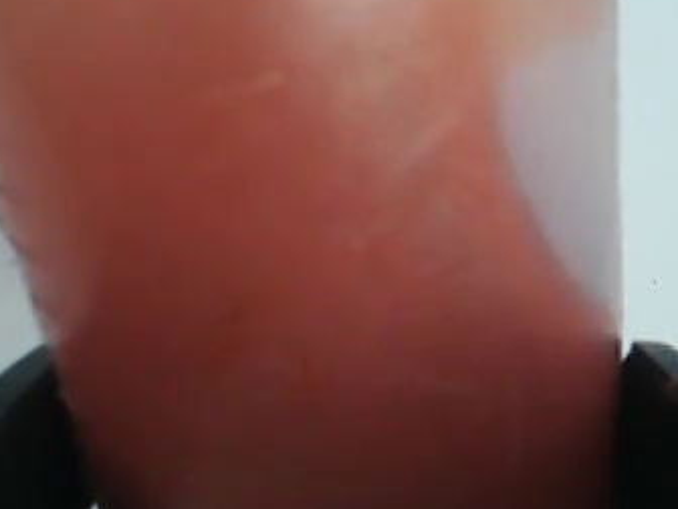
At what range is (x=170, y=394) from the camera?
89 millimetres

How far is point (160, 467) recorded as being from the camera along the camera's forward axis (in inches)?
3.44

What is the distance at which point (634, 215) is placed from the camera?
0.331 metres

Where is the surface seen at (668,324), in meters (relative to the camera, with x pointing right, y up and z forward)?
(0.104, -0.022, 0.316)

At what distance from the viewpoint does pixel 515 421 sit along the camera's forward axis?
0.098 metres

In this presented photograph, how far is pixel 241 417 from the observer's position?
0.305ft

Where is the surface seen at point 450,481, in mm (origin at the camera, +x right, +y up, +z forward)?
(10, -20, 92)

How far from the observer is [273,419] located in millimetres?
86

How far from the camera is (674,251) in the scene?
0.328 metres

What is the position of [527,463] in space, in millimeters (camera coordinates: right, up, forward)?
(16, -18, 88)

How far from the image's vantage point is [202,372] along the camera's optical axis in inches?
3.39

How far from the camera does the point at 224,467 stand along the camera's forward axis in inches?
3.46
